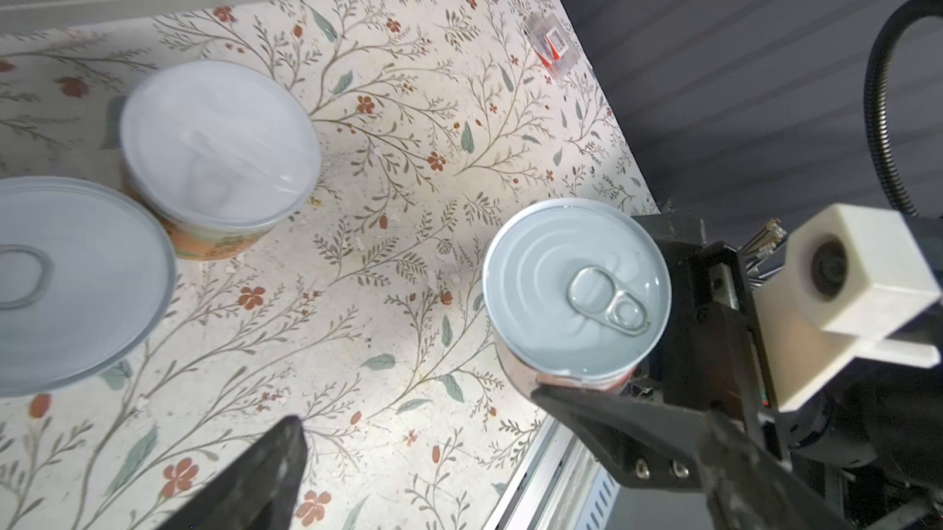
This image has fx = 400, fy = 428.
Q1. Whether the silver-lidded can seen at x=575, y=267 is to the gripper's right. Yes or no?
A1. yes

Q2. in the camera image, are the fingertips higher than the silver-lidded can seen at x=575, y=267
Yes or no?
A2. no

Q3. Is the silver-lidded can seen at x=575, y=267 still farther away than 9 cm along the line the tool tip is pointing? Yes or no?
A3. no

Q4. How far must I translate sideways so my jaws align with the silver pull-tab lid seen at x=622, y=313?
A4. right: 4.9 cm

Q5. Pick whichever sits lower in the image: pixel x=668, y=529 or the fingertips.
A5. pixel x=668, y=529

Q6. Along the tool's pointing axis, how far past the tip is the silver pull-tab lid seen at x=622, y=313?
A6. 5.8 cm

